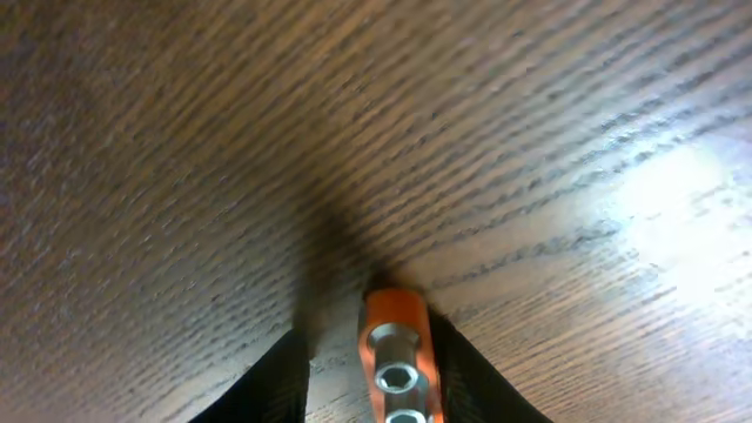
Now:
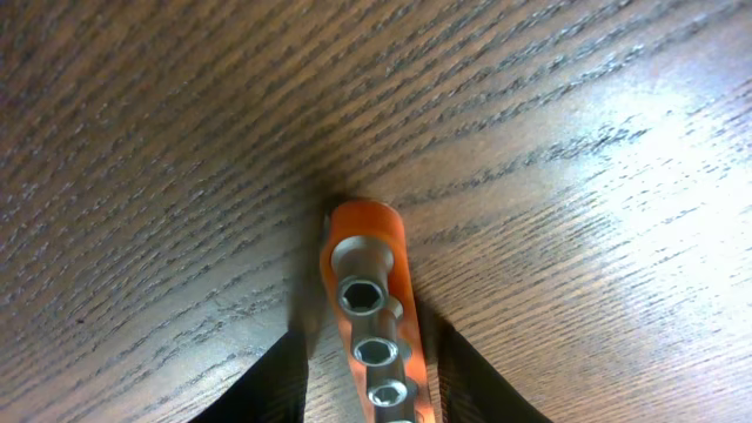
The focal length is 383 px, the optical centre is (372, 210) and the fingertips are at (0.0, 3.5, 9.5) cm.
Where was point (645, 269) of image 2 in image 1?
[630, 343]
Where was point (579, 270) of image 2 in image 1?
[571, 345]
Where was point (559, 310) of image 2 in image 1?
[556, 379]
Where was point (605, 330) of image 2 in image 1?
[601, 397]
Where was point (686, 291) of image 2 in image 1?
[671, 362]
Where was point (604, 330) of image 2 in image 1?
[600, 397]
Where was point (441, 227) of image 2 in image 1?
[445, 311]
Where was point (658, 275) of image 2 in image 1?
[643, 348]
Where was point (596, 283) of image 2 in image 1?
[587, 356]
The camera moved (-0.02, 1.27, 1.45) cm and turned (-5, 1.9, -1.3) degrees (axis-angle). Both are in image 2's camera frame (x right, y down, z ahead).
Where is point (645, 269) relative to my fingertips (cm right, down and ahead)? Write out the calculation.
Same point in image 1: (630, 343)
Lens distortion: small
With the camera's turn undone = (630, 343) rotated by (5, -1.9, 1.3) degrees = (603, 310)
Disparity in x = 603 - 645 = -42 px
Pixels from centre = 603 - 372 = 231 px
Depth = (focal length * move right - pixels from centre * move ahead) / disparity = (383 * (-0.02) - 231 * 1.45) / (-42) = (-7.66 - 334.95) / (-42) = -342.61 / (-42) = 8.2 cm
Right of the camera = (x - centre x) * depth / focal length = (645 - 372) * 8.2 / 383 = 5.8 cm
Down from the camera = (y - centre y) * depth / focal length = (269 - 210) * 8.2 / 383 = 1.3 cm
Offset = (right, down, depth) - fingertips = (5.8, 1.3, 8.2) - (0.0, 3.5, 9.5) = (5.8, -2.2, -1.3) cm
Between the fingers? no
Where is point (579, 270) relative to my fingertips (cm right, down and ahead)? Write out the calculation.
Same point in image 1: (571, 345)
Lens distortion: small
With the camera's turn undone = (571, 345) rotated by (5, -1.9, 1.3) degrees = (548, 311)
Disparity in y = 311 - 270 = 41 px
Pixels from centre = 311 - 210 = 101 px
Depth = (focal length * move down - pixels from centre * move ahead) / disparity = (383 * 1.27 - 101 * 1.45) / 41 = (486.41 - 146.45) / 41 = 339.96 / 41 = 8.3 cm
Right of the camera = (x - centre x) * depth / focal length = (579 - 372) * 8.3 / 383 = 4.5 cm
Down from the camera = (y - centre y) * depth / focal length = (270 - 210) * 8.3 / 383 = 1.3 cm
Offset = (right, down, depth) - fingertips = (4.5, 1.3, 8.3) - (0.0, 3.5, 9.5) = (4.5, -2.2, -1.2) cm
Between the fingers? no
